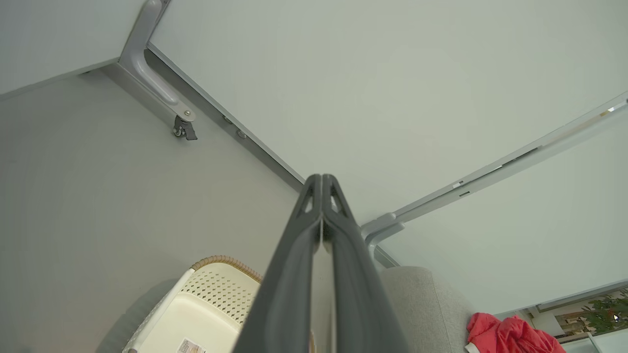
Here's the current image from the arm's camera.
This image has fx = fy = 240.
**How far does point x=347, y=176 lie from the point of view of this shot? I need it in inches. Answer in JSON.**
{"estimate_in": 32.6}

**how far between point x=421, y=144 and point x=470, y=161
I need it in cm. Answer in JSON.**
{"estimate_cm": 17.1}

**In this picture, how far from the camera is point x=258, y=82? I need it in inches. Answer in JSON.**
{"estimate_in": 26.1}

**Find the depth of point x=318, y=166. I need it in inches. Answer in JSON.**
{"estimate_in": 32.1}

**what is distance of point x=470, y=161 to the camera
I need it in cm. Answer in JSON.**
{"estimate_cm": 74.5}

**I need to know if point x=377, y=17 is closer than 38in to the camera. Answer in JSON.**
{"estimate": true}

